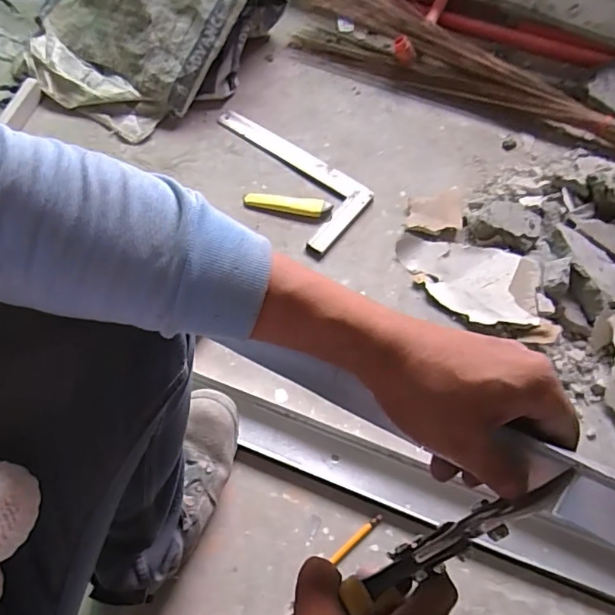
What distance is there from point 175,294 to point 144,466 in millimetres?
227

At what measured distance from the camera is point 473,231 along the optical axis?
93.2 cm

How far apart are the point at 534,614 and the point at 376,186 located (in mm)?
720

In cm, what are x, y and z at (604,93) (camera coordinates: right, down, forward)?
(53.6, -39.1, 106.8)

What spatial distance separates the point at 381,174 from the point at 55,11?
0.791m

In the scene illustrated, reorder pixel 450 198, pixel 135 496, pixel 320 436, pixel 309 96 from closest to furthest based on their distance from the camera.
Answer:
pixel 135 496
pixel 320 436
pixel 450 198
pixel 309 96

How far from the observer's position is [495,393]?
0.278 meters

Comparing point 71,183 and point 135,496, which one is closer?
point 71,183

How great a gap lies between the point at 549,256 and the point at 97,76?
922mm

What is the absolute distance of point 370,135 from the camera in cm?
104.3

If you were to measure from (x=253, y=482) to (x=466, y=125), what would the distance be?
0.791 metres

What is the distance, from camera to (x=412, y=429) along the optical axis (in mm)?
289

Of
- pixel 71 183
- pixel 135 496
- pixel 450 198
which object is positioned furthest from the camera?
pixel 450 198

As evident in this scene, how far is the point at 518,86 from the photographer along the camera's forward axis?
1.059 metres

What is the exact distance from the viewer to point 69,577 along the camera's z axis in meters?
0.331

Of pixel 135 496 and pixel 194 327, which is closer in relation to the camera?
pixel 194 327

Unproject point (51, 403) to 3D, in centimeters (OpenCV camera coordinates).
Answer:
(-17.3, 6.5, 32.0)

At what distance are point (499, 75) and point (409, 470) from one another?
768 mm

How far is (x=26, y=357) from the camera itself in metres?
0.315

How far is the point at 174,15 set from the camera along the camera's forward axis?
101.2cm

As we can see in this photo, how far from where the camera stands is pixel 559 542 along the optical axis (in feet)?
2.397

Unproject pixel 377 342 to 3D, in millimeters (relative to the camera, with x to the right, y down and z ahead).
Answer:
(35, 19, 282)
